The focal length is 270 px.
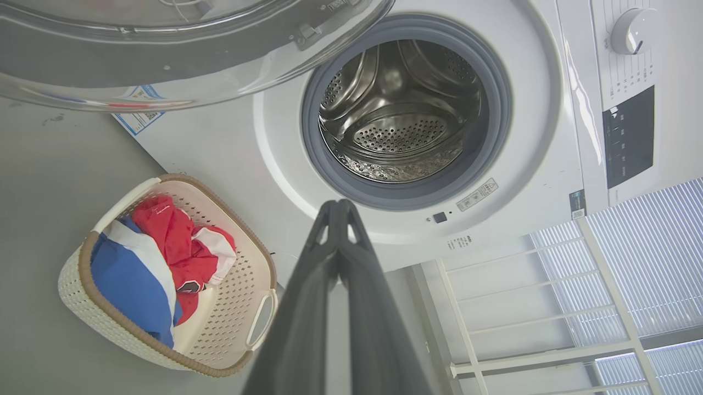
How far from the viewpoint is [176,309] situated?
43.3 centimetres

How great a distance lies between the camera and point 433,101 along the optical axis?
79.7 cm

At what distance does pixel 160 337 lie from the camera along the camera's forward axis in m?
0.361

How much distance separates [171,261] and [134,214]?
9.3 cm

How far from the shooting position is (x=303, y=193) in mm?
559

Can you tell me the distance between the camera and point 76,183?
1.407 feet

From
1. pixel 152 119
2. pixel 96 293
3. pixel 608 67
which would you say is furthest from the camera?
pixel 152 119

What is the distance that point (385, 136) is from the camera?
2.884ft

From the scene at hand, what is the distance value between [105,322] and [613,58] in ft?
2.531

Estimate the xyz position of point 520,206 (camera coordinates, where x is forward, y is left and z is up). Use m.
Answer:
(0.499, -0.319, -0.032)

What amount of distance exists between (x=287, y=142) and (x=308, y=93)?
104mm

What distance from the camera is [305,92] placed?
45.0 centimetres

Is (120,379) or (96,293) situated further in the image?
(120,379)

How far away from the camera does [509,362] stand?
1851 mm

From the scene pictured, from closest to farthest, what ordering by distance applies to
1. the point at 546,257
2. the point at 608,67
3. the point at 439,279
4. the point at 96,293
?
the point at 96,293
the point at 608,67
the point at 546,257
the point at 439,279

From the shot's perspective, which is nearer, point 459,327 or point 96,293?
point 96,293

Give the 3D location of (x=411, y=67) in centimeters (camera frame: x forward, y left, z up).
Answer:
(73.8, -16.8, 33.8)

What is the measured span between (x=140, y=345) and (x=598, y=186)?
29.88 inches

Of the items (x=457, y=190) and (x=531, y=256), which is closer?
(x=457, y=190)

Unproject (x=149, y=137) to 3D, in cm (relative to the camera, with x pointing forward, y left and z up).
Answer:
(50.9, 38.8, 10.1)

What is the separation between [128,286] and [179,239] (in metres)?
0.104

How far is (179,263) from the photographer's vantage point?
46.3 centimetres

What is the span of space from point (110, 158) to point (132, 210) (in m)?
0.165
